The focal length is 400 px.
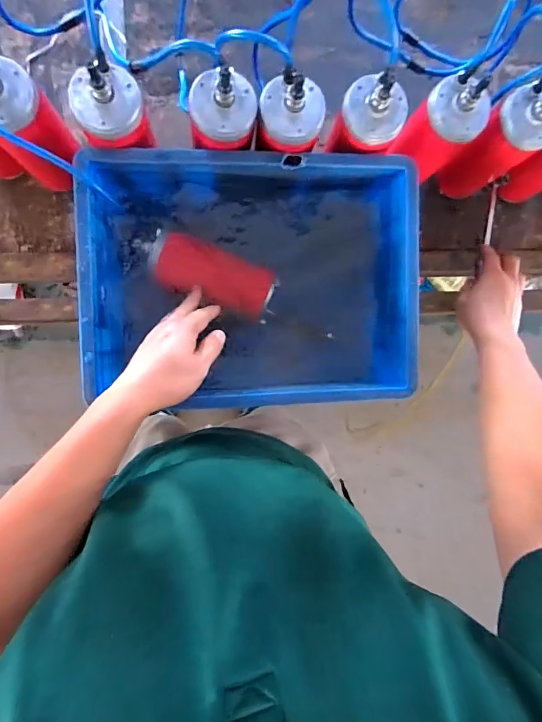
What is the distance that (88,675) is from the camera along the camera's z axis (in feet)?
0.669

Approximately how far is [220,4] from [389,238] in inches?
16.69

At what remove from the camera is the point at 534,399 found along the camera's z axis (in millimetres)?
442

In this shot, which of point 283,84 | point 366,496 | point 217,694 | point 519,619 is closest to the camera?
point 217,694

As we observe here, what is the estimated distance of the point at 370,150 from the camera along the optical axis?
1.580 feet

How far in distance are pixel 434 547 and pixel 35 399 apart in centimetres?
149.7

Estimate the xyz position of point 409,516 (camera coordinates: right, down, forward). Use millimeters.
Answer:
(511, 575, 1462)

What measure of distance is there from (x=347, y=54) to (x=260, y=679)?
29.78 inches

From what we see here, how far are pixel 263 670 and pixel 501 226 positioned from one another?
27.07 inches

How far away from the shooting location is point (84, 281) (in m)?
0.448

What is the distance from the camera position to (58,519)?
33.8 centimetres

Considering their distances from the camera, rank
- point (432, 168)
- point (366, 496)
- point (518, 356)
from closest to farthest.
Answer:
point (518, 356)
point (432, 168)
point (366, 496)

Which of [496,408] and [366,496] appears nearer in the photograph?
[496,408]

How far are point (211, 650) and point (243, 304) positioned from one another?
41.2 centimetres

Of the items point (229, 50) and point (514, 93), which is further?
point (229, 50)

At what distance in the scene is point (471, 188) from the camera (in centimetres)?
60.3

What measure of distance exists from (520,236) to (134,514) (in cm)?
68.3

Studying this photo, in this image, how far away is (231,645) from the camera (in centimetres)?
21.6

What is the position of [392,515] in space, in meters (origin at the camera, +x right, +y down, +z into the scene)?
(0.457, 0.583, 1.490)

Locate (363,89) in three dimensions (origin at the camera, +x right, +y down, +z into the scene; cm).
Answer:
(10.4, -30.6, 44.6)

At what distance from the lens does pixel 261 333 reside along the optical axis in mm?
563

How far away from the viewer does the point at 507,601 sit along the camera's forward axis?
0.324 m
